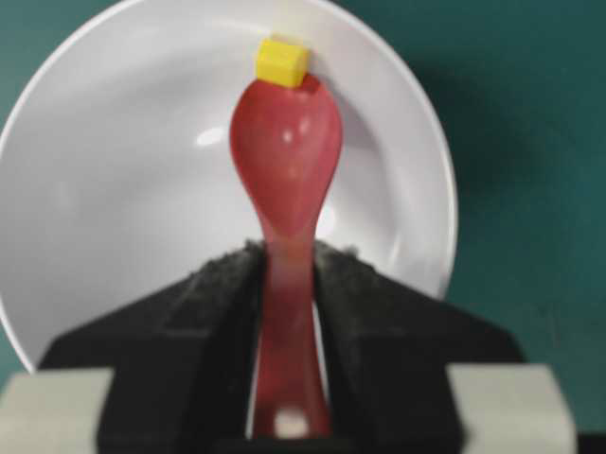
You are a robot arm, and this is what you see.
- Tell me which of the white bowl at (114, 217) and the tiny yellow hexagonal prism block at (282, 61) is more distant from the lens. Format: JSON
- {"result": "white bowl"}
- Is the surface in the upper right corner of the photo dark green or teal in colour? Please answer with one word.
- Yes
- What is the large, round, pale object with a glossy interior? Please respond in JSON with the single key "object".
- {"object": "bowl"}
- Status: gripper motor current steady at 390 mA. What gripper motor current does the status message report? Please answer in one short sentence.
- The reported gripper motor current is 390 mA.
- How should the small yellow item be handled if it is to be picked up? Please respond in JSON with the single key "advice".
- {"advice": "Grasp it gently by its opposite sides, as it is small and could easily slip or roll away."}
